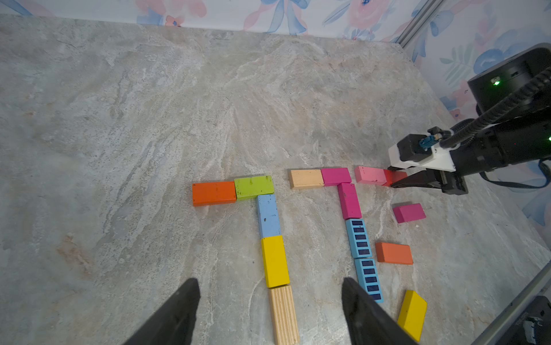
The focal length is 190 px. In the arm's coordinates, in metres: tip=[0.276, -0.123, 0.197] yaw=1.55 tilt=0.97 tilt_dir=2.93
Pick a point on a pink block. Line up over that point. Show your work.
Pink block: at (347, 188)
Where the gripper would land: (234, 282)
Gap right in the picture ≈ 0.190 m
Gap up in the picture ≈ 0.141 m
Picture right, in the arm's axes = (cos(yaw), sin(yaw)) = (cos(1.55), sin(1.55)) = (0.021, 1.000)
Picture up, in the arm's axes = (-sin(yaw), cos(yaw)) = (-1.000, 0.021)
Move = gap right × picture right + gap up × picture up = 0.190 × (0.021, 1.000) + 0.141 × (-1.000, 0.021) = (-0.137, 0.193) m
Target = tip + move = (0.276, -0.123) + (-0.137, 0.193) = (0.139, 0.070) m
Length of the move = √((-0.137)² + 0.193²) = 0.237 m
Lined up before the move (within 0.02 m)? 0.237 ≥ 0.02, so no
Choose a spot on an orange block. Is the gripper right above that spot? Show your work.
Orange block: at (211, 193)
Where the gripper would land: (234, 282)
Gap right in the picture ≈ -0.044 m
Gap up in the picture ≈ 0.109 m
Picture right, in the arm's axes = (cos(yaw), sin(yaw)) = (cos(1.55), sin(1.55)) = (0.021, 1.000)
Picture up, in the arm's axes = (-sin(yaw), cos(yaw)) = (-1.000, 0.021)
Move = gap right × picture right + gap up × picture up = -0.044 × (0.021, 1.000) + 0.109 × (-1.000, 0.021) = (-0.110, -0.042) m
Target = tip + move = (0.276, -0.123) + (-0.110, -0.042) = (0.166, -0.165) m
Length of the move = √((-0.110)² + (-0.042)²) = 0.118 m
Lined up (within 0.02 m)? 0.118 ≥ 0.02, so no
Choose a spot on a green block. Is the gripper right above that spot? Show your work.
Green block: at (251, 187)
Where the gripper would land: (234, 282)
Gap right in the picture ≈ 0.014 m
Gap up in the picture ≈ 0.123 m
Picture right, in the arm's axes = (cos(yaw), sin(yaw)) = (cos(1.55), sin(1.55)) = (0.021, 1.000)
Picture up, in the arm's axes = (-sin(yaw), cos(yaw)) = (-1.000, 0.021)
Move = gap right × picture right + gap up × picture up = 0.014 × (0.021, 1.000) + 0.123 × (-1.000, 0.021) = (-0.123, 0.017) m
Target = tip + move = (0.276, -0.123) + (-0.123, 0.017) = (0.153, -0.106) m
Length of the move = √((-0.123)² + 0.017²) = 0.124 m
Lined up (within 0.02 m)? 0.124 ≥ 0.02, so no
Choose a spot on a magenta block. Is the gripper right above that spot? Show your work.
Magenta block: at (410, 212)
Where the gripper would land: (234, 282)
Gap right in the picture ≈ 0.324 m
Gap up in the picture ≈ 0.110 m
Picture right, in the arm's axes = (cos(yaw), sin(yaw)) = (cos(1.55), sin(1.55)) = (0.021, 1.000)
Picture up, in the arm's axes = (-sin(yaw), cos(yaw)) = (-1.000, 0.021)
Move = gap right × picture right + gap up × picture up = 0.324 × (0.021, 1.000) + 0.110 × (-1.000, 0.021) = (-0.103, 0.326) m
Target = tip + move = (0.276, -0.123) + (-0.103, 0.326) = (0.173, 0.203) m
Length of the move = √((-0.103)² + 0.326²) = 0.342 m
Lined up (within 0.02 m)? 0.342 ≥ 0.02, so no
